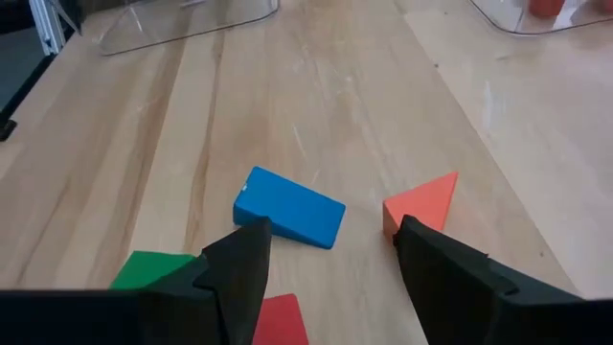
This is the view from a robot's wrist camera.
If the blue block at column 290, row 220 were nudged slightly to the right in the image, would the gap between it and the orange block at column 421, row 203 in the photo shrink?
yes

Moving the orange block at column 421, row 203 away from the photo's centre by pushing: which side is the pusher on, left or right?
left

